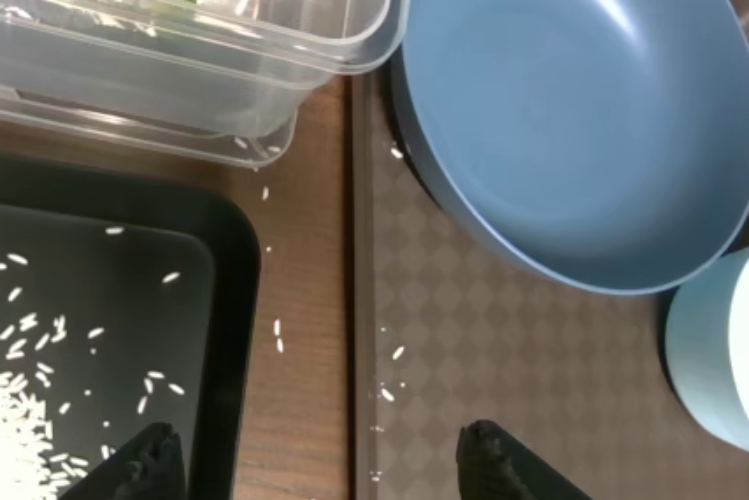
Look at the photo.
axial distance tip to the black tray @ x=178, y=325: 12.3 cm
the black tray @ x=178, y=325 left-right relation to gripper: left
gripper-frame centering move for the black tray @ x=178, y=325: left by 5.5 cm, down by 5.7 cm
